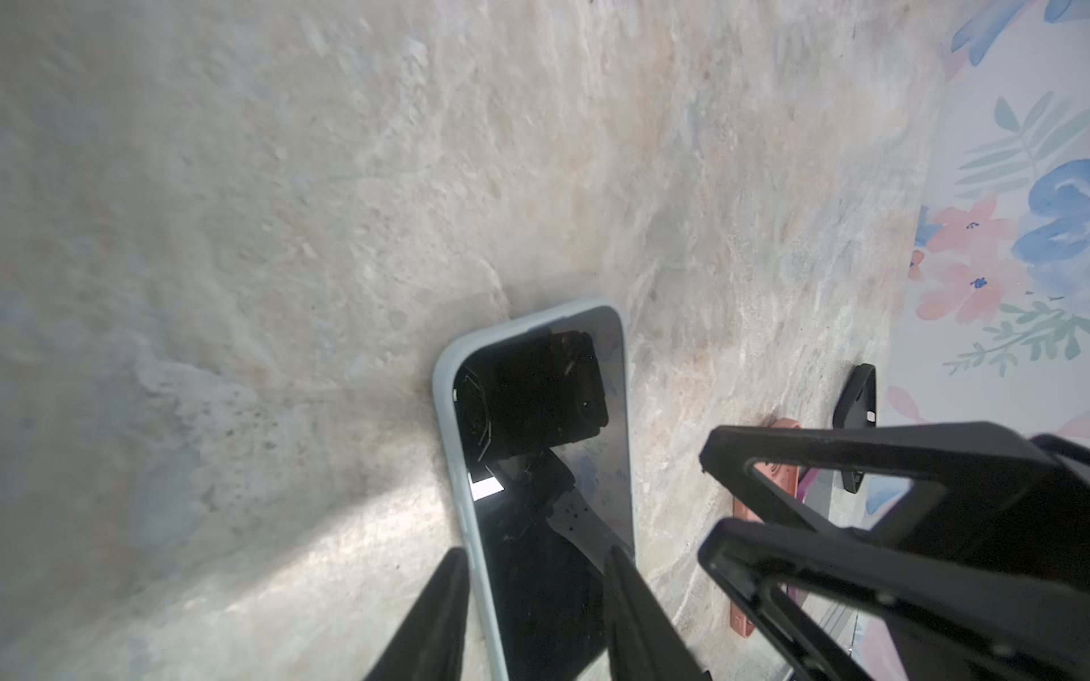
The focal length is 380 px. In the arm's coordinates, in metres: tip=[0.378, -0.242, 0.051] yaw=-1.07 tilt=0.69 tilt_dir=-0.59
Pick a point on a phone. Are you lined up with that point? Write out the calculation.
Phone: pixel (528, 381)
Going straight down, the gripper lands at: (473, 510)
Offset right in the image ≈ 0.019 m
Offset up in the image ≈ 0.036 m
Image right, in the arm's axes = (cos(yaw), sin(yaw)) = (cos(-1.07), sin(-1.07)) = (0.480, -0.877)
Image up, in the arm's axes = (-sin(yaw), cos(yaw)) = (0.877, 0.480)
Move = offset right × image right + offset up × image up = 0.019 × (0.480, -0.877) + 0.036 × (0.877, 0.480) = (0.041, 0.001) m
Target = tip + move = (0.378, -0.242) + (0.041, 0.001) = (0.419, -0.241) m
Distance to move = √(0.041² + 0.001²) = 0.041 m
Lined up (within 0.02 m)? 0.041 ≥ 0.02, so no
